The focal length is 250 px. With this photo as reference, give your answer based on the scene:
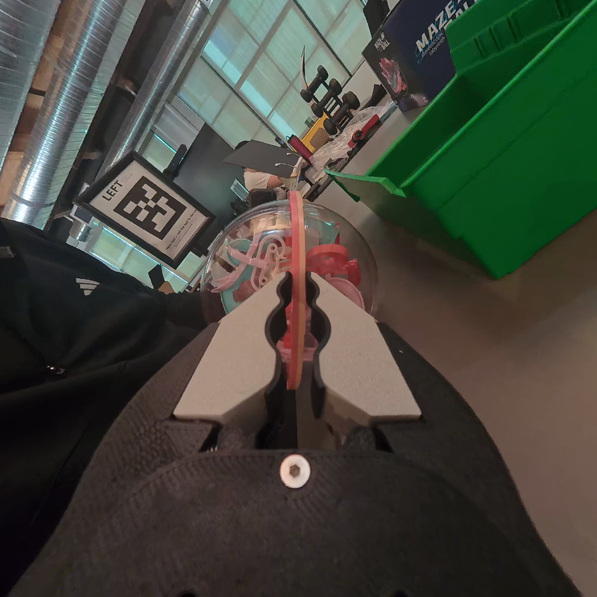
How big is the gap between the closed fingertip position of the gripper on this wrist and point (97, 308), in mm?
308

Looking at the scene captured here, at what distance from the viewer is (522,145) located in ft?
0.406

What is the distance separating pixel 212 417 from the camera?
6.3cm

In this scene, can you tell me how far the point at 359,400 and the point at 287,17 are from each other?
19.491ft

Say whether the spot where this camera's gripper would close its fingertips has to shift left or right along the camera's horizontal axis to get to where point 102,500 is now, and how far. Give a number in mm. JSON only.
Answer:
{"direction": "left", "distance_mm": 38}

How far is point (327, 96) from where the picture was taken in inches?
46.75

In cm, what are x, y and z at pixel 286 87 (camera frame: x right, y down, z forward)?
(-20.5, -370.7, 440.8)

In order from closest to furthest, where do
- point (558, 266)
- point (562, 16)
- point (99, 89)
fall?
point (558, 266) → point (562, 16) → point (99, 89)

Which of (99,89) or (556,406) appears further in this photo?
(99,89)

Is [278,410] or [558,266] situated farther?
[278,410]

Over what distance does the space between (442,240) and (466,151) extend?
0.248ft

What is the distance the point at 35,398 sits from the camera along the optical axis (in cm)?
22.1

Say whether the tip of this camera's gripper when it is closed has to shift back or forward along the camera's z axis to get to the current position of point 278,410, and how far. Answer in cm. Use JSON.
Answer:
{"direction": "forward", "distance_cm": 9.7}

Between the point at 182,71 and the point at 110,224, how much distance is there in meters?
5.057

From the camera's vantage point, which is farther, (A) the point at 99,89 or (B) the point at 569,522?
(A) the point at 99,89

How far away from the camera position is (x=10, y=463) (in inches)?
7.56

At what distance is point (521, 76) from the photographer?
0.107m

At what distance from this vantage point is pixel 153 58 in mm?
3771

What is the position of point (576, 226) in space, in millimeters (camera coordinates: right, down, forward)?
(170, -44, 154)

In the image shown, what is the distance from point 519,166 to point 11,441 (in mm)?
396

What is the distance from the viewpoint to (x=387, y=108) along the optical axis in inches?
33.01

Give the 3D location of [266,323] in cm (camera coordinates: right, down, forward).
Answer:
(-1.2, 0.9, 9.4)

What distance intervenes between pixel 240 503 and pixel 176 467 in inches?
0.59

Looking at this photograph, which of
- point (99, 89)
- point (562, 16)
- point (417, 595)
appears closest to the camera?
point (417, 595)

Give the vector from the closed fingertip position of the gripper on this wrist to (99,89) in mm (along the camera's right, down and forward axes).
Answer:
(-2176, -2277, 2593)

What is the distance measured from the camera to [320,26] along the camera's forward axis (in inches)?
158.74

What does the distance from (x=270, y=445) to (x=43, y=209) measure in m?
4.636
